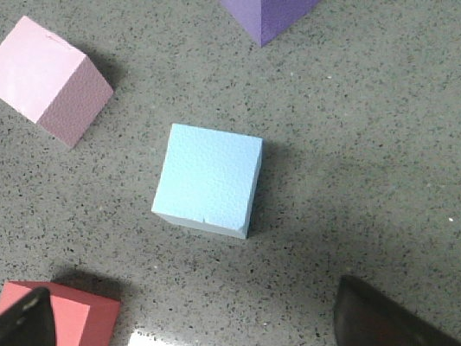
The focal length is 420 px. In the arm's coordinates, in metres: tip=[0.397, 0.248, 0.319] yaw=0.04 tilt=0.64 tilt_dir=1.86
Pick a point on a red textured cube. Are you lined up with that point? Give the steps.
Red textured cube: pixel (85, 316)
Going straight down, the gripper lands at: (250, 311)
Offset right in the image ≈ -0.096 m
Offset up in the image ≈ -0.001 m
Image right, in the arm's axes = (cos(yaw), sin(yaw)) = (cos(0.04), sin(0.04)) = (0.999, 0.040)
Image up, in the arm's axes = (-sin(yaw), cos(yaw)) = (-0.040, 0.999)
Move = offset right × image right + offset up × image up = -0.096 × (0.999, 0.040) + (-0.001) × (-0.040, 0.999) = (-0.096, -0.005) m
New position = tip + move = (0.397, 0.248) + (-0.096, -0.005) = (0.301, 0.243) m
Length of the move = √((-0.096)² + (-0.005)²) = 0.096 m
Lined up (within 0.02 m)? 0.096 ≥ 0.02, so no
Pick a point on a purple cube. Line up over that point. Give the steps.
Purple cube: pixel (264, 17)
Going straight down, the gripper lands at: (250, 311)
Offset right in the image ≈ 0.023 m
Offset up in the image ≈ 0.204 m
Image right, in the arm's axes = (cos(yaw), sin(yaw)) = (cos(0.04), sin(0.04)) = (0.999, 0.040)
Image up, in the arm's axes = (-sin(yaw), cos(yaw)) = (-0.040, 0.999)
Move = offset right × image right + offset up × image up = 0.023 × (0.999, 0.040) + 0.204 × (-0.040, 0.999) = (0.015, 0.205) m
New position = tip + move = (0.397, 0.248) + (0.015, 0.205) = (0.412, 0.453) m
Length of the move = √(0.015² + 0.205²) = 0.206 m
Already lined up (within 0.02 m)? 0.206 ≥ 0.02, so no
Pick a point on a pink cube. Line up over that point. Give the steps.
Pink cube: pixel (36, 73)
Going straight down, the gripper lands at: (250, 311)
Offset right in the image ≈ -0.136 m
Offset up in the image ≈ 0.164 m
Image right, in the arm's axes = (cos(yaw), sin(yaw)) = (cos(0.04), sin(0.04)) = (0.999, 0.040)
Image up, in the arm's axes = (-sin(yaw), cos(yaw)) = (-0.040, 0.999)
Move = offset right × image right + offset up × image up = -0.136 × (0.999, 0.040) + 0.164 × (-0.040, 0.999) = (-0.142, 0.158) m
New position = tip + move = (0.397, 0.248) + (-0.142, 0.158) = (0.255, 0.406) m
Length of the move = √((-0.142)² + 0.158²) = 0.212 m
Already lined up (within 0.02 m)? 0.212 ≥ 0.02, so no
